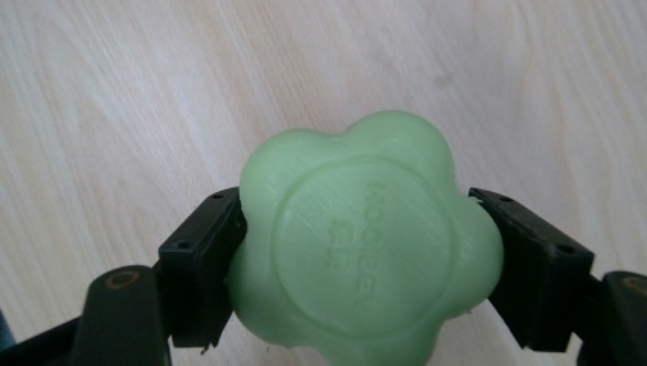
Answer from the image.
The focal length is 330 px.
Find the depth of the surface at (324,342). Give it in cm.
=> About 6.9 cm from the camera.
Depth estimate for the surface at (125,163), please. Give it in cm.
=> Its depth is about 14.4 cm.
From where this photo was taken, how far away is the surface at (139,49) (cm)?
=> Roughly 14.4 cm.
From the camera, how far is the surface at (327,115) (cm)?
=> Estimated at 14.4 cm.
Along the viewing direction, how far away is the surface at (339,182) (cm)?
=> Roughly 6.9 cm from the viewpoint.
Along the viewing direction, how far away is the surface at (469,330) (cm)?
=> About 14.5 cm from the camera.
What is the direct line distance between the surface at (139,49) and the surface at (25,29) (cm)?
=> roughly 5.0 cm
